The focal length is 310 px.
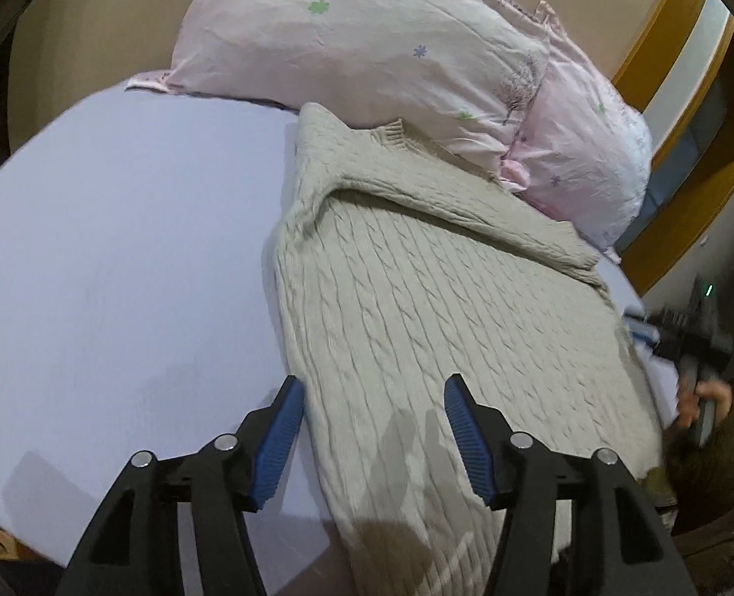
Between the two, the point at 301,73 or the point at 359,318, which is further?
the point at 301,73

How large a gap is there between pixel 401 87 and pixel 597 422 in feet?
1.332

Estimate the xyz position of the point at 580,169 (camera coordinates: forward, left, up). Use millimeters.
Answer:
(452, -405, 252)

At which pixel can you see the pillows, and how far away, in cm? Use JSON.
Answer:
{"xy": [376, 65], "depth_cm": 28.7}

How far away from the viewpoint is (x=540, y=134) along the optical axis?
419 mm

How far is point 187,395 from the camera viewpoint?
0.104m

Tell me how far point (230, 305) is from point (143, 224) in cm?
8.2

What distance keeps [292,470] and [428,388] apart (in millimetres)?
77

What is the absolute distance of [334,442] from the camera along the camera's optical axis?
0.112m

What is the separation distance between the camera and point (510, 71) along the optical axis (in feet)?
1.026

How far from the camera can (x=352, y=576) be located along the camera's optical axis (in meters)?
0.083

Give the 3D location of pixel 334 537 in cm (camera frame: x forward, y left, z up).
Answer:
(9.2, 1.3, -9.1)

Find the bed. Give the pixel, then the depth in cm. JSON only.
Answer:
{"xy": [118, 259], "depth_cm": 12.4}

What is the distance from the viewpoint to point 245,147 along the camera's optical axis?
0.757 ft

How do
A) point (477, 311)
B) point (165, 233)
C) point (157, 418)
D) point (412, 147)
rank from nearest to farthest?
point (157, 418)
point (165, 233)
point (477, 311)
point (412, 147)

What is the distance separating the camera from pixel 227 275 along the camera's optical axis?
14.7 centimetres

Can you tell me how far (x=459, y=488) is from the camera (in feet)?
0.374

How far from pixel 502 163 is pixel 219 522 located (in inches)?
21.83

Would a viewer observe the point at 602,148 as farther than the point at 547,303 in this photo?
Yes
